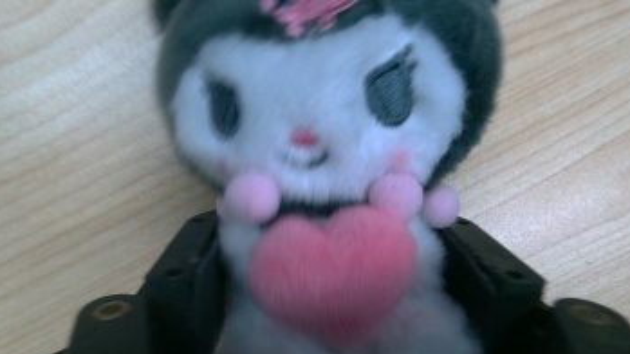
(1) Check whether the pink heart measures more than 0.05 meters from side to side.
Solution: No.
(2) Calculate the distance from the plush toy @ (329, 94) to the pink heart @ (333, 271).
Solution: 0.034 meters.
